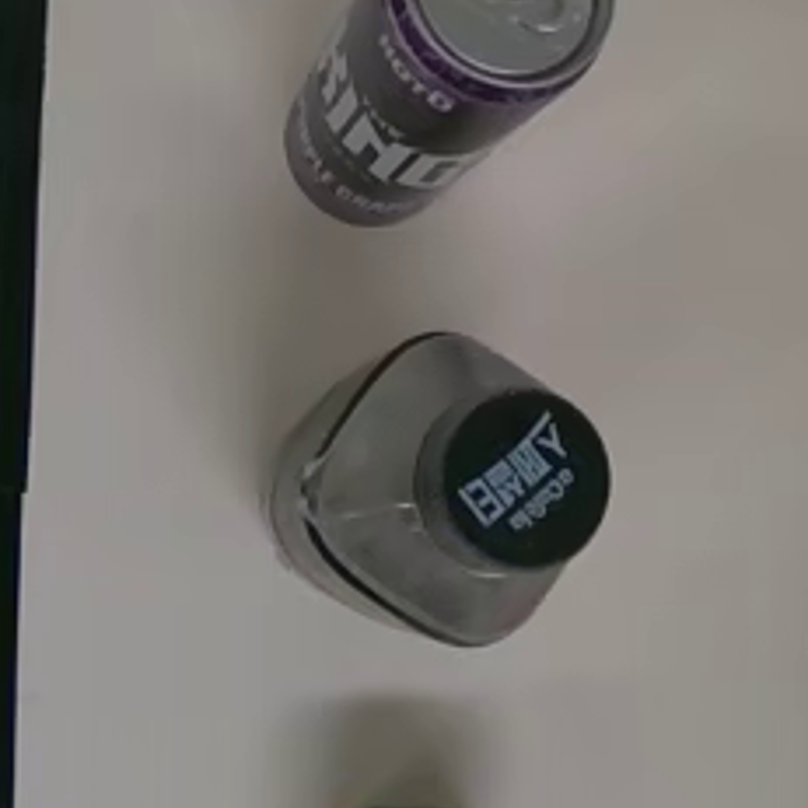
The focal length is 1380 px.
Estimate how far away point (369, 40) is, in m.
0.347
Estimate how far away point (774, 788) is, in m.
0.465
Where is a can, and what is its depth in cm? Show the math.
Location: (484, 5)
Edges: (358, 0), (532, 111)
Apparent span = sqrt((532 - 358)**2 + (111 - 0)**2) = 206 px
Actual span ~ 5.3 cm
Distance = focal length * actual span / apparent span = 1380 * 5.3 / 206 = 35.5 cm
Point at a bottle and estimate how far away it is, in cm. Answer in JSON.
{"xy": [438, 491], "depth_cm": 28.7}
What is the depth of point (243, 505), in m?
0.431
